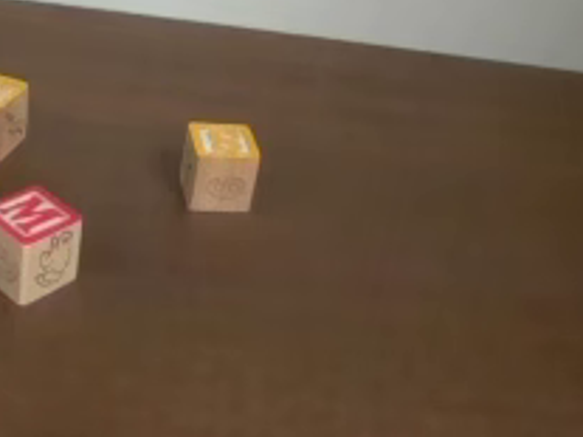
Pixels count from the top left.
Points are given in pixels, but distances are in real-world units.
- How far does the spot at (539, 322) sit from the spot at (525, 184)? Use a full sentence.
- As the crow flies, the spot at (525, 184) to the spot at (539, 322) is 0.121 metres.
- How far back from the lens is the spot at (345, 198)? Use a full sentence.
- The camera's distance to the spot at (345, 198) comes out to 0.471 metres.
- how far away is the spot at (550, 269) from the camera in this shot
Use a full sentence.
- Seen from the camera, the spot at (550, 269) lies at a depth of 0.457 metres.
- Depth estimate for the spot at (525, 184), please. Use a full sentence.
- In camera coordinates, the spot at (525, 184) has a depth of 0.520 metres.
